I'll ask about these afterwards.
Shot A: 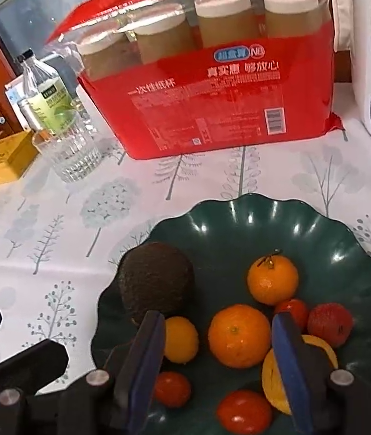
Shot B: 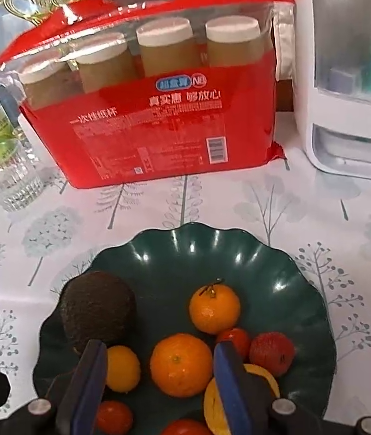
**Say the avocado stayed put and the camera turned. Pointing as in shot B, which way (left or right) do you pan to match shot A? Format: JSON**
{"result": "left"}

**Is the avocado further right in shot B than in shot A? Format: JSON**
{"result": "no"}

